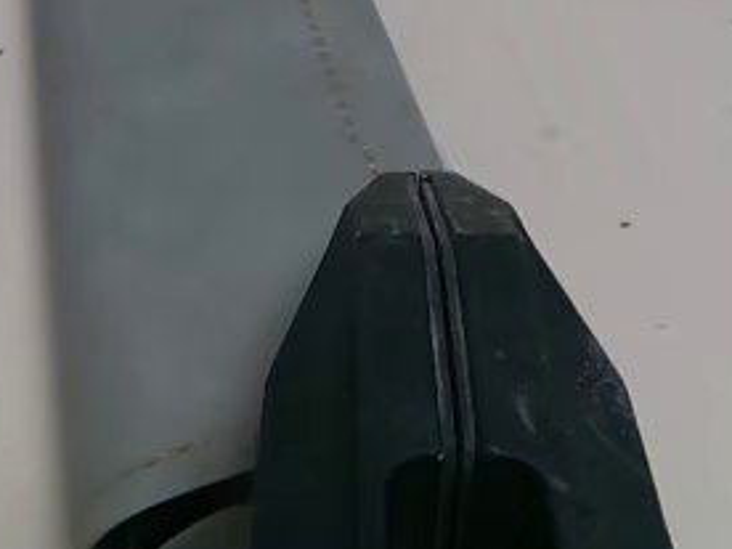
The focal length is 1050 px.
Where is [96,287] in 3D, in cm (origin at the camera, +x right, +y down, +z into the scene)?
(-3.6, 0.1, 13.8)

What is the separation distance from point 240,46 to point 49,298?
54 millimetres

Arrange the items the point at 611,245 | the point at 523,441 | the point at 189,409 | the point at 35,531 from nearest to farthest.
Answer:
1. the point at 523,441
2. the point at 189,409
3. the point at 35,531
4. the point at 611,245

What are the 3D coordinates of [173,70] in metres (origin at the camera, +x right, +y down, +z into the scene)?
(-0.029, -0.031, 0.157)

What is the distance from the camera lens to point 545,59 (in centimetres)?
21.5

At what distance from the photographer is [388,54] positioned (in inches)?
6.35

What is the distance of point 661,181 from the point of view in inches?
7.67

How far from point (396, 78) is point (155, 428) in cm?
6.6

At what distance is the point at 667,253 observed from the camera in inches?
7.26

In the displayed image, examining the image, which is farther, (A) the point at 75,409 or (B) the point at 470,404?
(A) the point at 75,409

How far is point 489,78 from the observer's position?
211mm

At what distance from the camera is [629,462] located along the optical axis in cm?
8.0

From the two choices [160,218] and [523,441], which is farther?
[160,218]

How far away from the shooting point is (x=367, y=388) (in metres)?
0.08

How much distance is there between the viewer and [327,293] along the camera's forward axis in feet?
0.32

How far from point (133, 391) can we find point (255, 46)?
58 mm

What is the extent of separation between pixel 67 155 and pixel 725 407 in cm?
10.9

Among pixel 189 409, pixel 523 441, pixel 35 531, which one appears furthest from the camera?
pixel 35 531

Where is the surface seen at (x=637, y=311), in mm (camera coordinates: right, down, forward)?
(45, 6, 177)

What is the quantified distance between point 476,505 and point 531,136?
131mm

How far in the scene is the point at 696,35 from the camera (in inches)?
8.69

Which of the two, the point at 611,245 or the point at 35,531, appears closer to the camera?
the point at 35,531

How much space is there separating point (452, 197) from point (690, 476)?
0.08 metres
